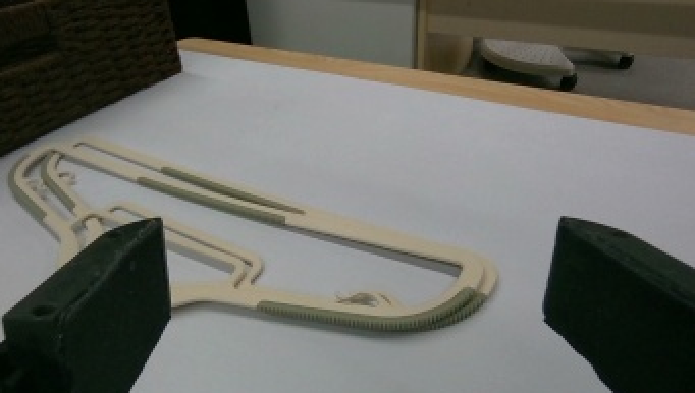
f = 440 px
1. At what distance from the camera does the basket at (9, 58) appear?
~43.7 cm
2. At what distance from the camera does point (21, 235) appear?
~31.7 cm
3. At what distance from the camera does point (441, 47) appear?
~168.4 cm
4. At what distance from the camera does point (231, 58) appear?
~59.9 cm
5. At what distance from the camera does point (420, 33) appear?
~152.1 cm
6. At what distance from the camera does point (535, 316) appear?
~24.2 cm
